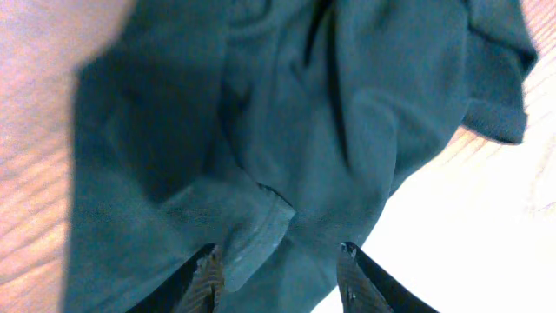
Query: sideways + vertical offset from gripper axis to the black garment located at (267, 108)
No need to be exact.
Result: Left by 1 centimetre; up by 1 centimetre.
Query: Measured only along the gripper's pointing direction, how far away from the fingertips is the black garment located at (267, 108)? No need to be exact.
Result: Approximately 15 centimetres.
